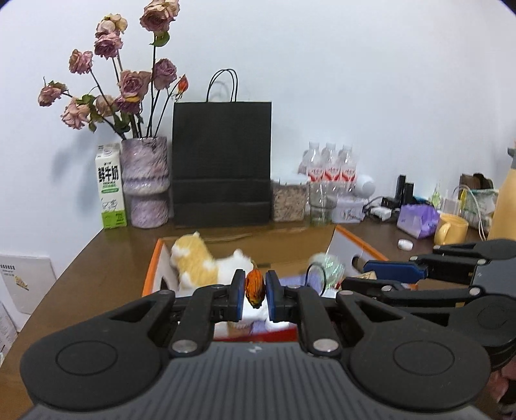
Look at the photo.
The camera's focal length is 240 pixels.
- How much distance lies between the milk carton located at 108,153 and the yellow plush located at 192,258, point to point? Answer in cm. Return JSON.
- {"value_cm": 44.1}
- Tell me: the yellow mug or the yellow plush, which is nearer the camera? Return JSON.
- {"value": "yellow plush"}
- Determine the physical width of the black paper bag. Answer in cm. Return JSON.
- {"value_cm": 25.1}
